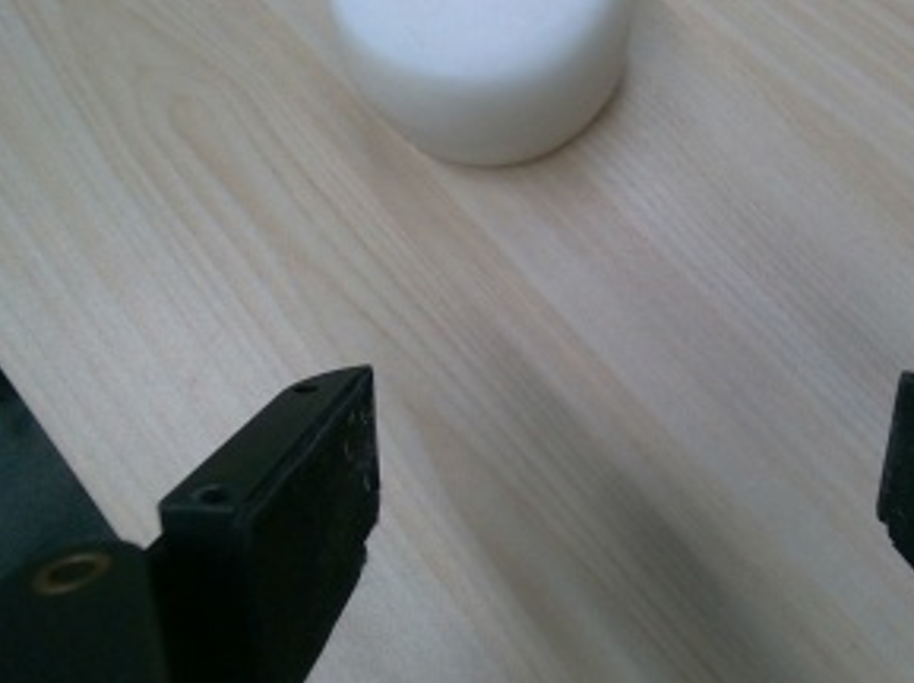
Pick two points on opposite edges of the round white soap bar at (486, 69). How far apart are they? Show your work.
Physical span ≈ 5.8 cm
Opposite edges: (349, 69), (621, 69)
Span in the image = 621 - 349 = 272 px
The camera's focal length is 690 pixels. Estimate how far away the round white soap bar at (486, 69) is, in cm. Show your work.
Distance = focal length · physical span / span in the image = 690 · 5.8 / 272 = 14.7 cm
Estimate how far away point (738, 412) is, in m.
0.152
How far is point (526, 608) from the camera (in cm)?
14.5
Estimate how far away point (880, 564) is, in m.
0.144
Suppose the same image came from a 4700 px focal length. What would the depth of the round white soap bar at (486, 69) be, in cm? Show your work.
Distance = focal length · physical span / span in the image = 4700 · 5.8 / 272 = 100.2 cm
